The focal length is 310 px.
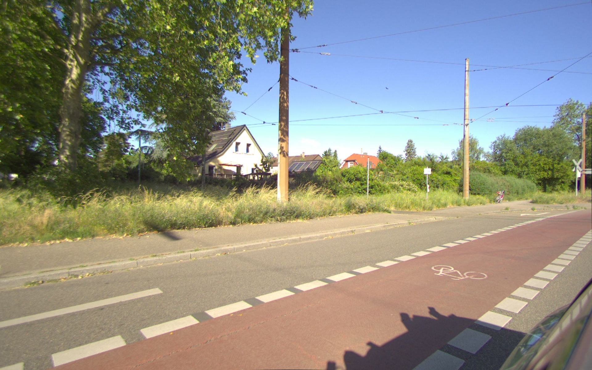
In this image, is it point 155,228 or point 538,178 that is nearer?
point 155,228

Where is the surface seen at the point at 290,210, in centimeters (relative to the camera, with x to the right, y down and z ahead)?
(-5, 98, 1074)

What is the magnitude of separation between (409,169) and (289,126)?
18735 mm

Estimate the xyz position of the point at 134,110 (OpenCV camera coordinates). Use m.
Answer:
(-8.00, -3.49, 15.59)

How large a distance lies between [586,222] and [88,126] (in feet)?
132

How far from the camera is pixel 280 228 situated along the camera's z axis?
30.2 ft

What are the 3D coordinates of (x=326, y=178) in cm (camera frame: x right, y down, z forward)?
(248, -25, 2237)

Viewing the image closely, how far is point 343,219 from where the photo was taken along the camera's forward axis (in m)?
11.2

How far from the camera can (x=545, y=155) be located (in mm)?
42779

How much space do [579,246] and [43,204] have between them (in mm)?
14204

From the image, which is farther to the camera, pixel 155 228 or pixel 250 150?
pixel 250 150

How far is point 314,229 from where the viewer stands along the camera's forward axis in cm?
921

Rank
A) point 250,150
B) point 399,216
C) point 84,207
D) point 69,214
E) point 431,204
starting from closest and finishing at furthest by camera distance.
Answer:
point 69,214 → point 84,207 → point 399,216 → point 431,204 → point 250,150

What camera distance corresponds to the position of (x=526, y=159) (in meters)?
43.1

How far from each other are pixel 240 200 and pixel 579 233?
10.8 m

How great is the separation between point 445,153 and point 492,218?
21795 mm

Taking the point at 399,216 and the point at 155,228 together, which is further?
the point at 399,216

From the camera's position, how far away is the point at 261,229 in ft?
28.9

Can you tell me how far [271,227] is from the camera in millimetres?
9247

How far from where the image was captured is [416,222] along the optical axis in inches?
475

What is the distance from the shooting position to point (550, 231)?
32.7ft

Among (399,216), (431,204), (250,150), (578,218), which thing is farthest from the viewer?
(250,150)

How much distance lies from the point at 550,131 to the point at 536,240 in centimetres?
5001
